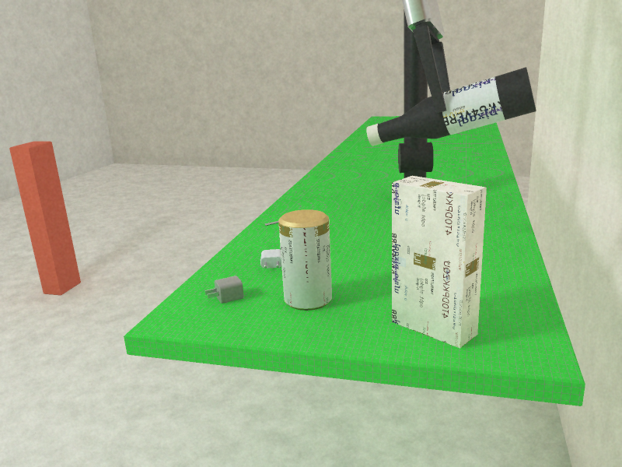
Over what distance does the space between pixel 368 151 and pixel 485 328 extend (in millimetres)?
1122

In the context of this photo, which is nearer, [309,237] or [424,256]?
[424,256]

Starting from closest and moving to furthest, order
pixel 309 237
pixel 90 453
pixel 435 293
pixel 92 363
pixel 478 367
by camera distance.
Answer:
1. pixel 478 367
2. pixel 435 293
3. pixel 309 237
4. pixel 90 453
5. pixel 92 363

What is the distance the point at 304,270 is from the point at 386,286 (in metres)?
0.15

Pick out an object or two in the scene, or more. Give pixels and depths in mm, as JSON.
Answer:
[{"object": "bottle", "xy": [462, 110], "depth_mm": 738}, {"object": "plug", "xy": [270, 258], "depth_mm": 860}, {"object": "box", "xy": [437, 257], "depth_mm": 605}, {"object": "can", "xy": [305, 259], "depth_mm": 695}]

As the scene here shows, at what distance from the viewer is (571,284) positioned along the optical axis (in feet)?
4.75

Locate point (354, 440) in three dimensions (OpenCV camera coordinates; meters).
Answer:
(0.116, 0.557, 1.469)

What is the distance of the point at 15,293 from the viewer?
248.8 cm

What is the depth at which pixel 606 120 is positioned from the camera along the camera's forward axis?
1.16 m

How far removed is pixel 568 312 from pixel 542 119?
3.053ft

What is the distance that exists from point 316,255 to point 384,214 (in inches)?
17.00

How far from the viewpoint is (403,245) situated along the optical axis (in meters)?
0.64

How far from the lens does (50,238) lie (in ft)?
7.72

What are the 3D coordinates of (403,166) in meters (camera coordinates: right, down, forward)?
(0.192, -0.138, 1.133)

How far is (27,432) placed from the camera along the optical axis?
5.135 ft

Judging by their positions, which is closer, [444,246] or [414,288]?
[444,246]

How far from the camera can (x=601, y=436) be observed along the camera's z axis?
1.10 meters

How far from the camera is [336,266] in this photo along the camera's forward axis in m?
0.86
